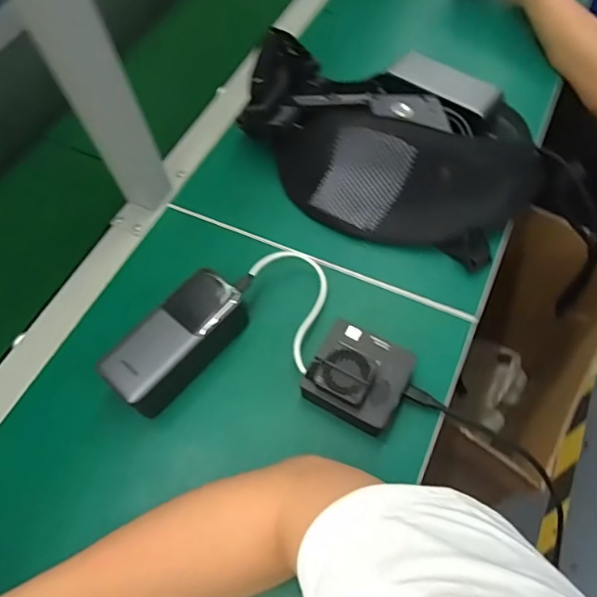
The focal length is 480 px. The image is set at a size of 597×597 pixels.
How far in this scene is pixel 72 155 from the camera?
29.82 inches

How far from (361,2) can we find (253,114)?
0.315m

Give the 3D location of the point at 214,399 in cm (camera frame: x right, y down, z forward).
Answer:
(-7.7, 9.2, 43.7)

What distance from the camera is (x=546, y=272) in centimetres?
88.3

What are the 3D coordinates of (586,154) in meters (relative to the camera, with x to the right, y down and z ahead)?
(0.479, -0.240, 0.794)

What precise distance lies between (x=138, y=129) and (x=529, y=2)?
0.537 meters

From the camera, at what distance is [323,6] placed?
693 millimetres

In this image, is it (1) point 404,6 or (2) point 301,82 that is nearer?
(2) point 301,82

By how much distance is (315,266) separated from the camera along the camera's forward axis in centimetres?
46.1

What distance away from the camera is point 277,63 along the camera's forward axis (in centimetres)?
51.6

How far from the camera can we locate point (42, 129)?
2.309 ft

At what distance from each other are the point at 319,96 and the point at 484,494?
0.553 metres

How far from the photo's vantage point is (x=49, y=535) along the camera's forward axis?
387 millimetres

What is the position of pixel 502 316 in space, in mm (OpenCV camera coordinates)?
(432, 39, 1010)

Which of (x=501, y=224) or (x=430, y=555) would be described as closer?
(x=430, y=555)

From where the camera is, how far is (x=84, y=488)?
40.5cm

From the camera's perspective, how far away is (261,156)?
0.562 meters

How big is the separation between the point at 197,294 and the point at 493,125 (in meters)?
0.374

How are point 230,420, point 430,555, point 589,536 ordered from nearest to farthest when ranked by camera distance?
1. point 430,555
2. point 230,420
3. point 589,536

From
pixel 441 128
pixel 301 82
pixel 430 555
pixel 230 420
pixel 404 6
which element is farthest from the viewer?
pixel 404 6

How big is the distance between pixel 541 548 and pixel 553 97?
3.100 feet

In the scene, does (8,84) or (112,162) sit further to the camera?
(8,84)

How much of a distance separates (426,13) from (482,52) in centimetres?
10.8
